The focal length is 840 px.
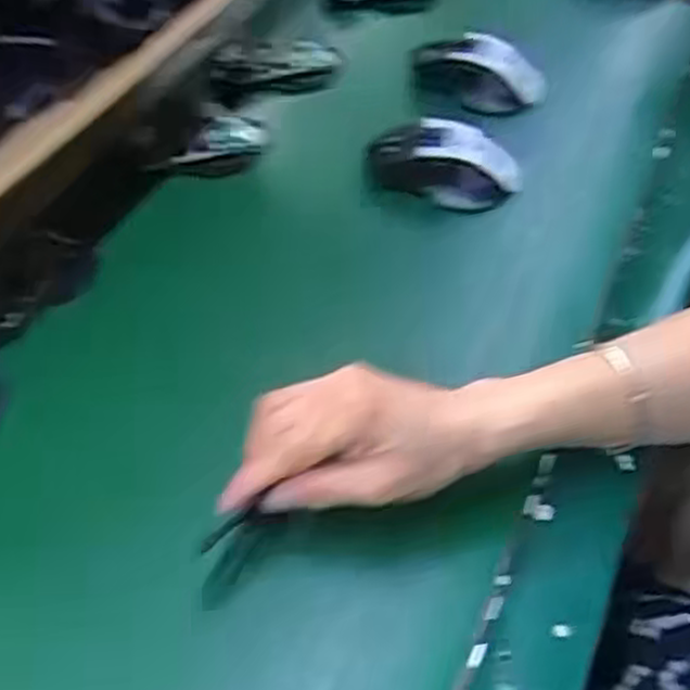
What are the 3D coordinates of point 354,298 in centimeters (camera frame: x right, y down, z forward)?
(0.8, -3.5, 64.6)

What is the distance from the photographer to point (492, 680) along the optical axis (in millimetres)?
387

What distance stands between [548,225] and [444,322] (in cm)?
11.0

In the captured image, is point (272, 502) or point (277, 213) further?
point (277, 213)

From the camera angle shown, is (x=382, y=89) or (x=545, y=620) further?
(x=382, y=89)

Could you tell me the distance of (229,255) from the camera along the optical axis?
1.983ft

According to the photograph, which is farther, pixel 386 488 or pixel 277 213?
pixel 277 213

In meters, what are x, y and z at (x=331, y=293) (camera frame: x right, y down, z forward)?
(-0.010, -0.038, 0.639)

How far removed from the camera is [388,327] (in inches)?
26.22

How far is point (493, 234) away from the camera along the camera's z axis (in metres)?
0.64

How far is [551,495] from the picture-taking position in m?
0.46

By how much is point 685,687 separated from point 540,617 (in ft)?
0.86

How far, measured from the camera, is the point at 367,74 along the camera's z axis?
0.77 metres

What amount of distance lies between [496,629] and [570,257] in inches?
13.72

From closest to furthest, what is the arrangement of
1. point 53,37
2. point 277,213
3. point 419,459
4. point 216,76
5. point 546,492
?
point 419,459 < point 546,492 < point 53,37 < point 277,213 < point 216,76

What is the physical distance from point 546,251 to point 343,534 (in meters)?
0.32

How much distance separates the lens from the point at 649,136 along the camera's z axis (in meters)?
0.70

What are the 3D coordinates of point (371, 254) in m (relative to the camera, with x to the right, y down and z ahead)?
(0.020, -0.067, 0.631)

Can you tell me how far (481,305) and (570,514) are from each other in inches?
10.01

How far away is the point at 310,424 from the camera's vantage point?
393mm

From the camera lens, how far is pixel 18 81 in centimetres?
59.7

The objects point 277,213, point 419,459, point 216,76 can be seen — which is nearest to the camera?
point 419,459

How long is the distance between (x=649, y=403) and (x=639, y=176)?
320 mm
